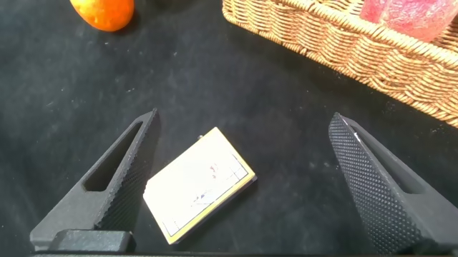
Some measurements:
Q1. How far off is the box at (200,181) from whoever took this picture? (Unit: inches) Roughly is fine. Spell it out.
A1. eight inches

Q2. How big is the box at (200,181) along its longest side? (Unit: inches) Roughly is fine. Spell it out.
A2. four inches

Q3. narrower than 1 inch, the box at (200,181)?
A3. no

